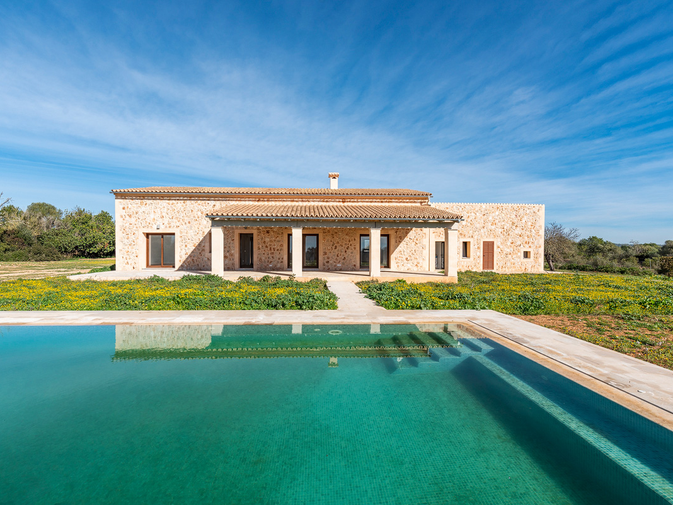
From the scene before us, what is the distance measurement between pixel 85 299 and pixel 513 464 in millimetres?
9920

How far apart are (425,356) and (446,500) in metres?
2.69

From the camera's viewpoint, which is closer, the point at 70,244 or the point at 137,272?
the point at 137,272

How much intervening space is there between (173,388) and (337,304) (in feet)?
16.1

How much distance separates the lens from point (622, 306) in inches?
335

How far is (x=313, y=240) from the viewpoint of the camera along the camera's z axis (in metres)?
16.8

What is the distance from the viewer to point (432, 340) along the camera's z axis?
558cm

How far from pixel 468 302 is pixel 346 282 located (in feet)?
18.4

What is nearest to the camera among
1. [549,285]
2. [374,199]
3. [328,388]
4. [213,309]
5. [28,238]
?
[328,388]

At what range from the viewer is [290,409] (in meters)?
3.39

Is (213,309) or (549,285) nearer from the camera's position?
(213,309)

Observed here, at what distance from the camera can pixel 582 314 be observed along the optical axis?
7.96 m

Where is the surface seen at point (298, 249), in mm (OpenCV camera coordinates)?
(-1637, -107, 13124)

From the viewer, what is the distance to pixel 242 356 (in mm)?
4800

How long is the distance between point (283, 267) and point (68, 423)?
1333cm

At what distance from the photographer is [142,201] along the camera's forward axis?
51.8 ft

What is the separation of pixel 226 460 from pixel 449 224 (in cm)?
1255

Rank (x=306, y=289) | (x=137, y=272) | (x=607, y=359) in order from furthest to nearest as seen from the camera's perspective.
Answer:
1. (x=137, y=272)
2. (x=306, y=289)
3. (x=607, y=359)

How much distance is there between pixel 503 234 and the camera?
19025 mm

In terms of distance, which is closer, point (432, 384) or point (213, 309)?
point (432, 384)

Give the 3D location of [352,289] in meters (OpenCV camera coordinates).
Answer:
(0.56, 1.33, 11.33)

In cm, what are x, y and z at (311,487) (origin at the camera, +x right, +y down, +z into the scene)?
(-19, 177, 234)

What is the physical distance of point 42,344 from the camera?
514cm
